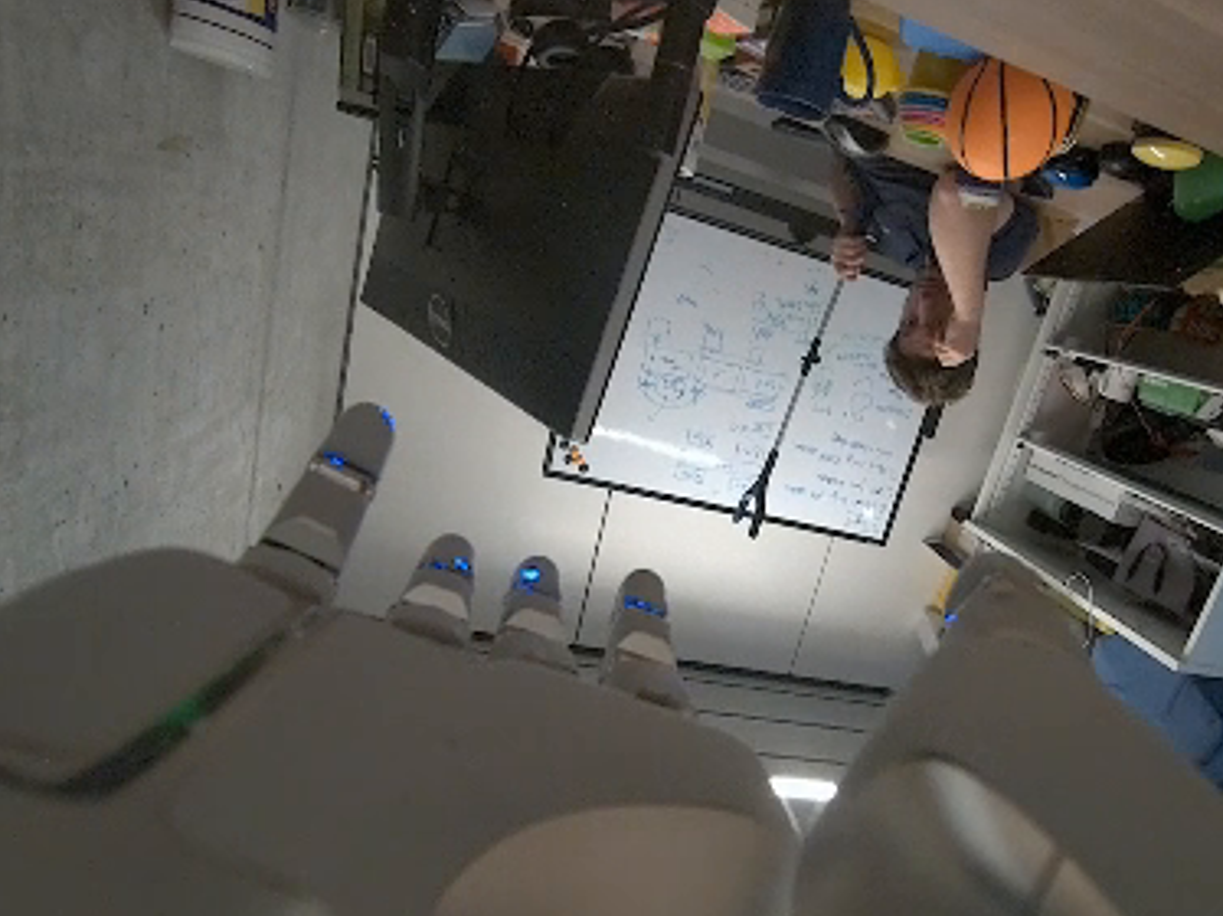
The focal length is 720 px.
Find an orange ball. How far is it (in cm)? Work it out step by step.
Pixel: (1008, 116)
Opposite edges: (950, 102), (1058, 150)
Apparent size = √((1058 - 950)² + (150 - 102)²) = 118 px
Real size ≈ 10.9 cm
Distance from the camera = focal length · real size / apparent size = 720 · 10.9 / 118 = 66.5 cm
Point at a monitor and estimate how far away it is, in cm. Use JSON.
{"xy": [515, 201], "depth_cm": 87.7}
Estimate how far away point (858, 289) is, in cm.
214.6
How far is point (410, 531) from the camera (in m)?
2.363
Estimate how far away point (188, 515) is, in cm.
118.3
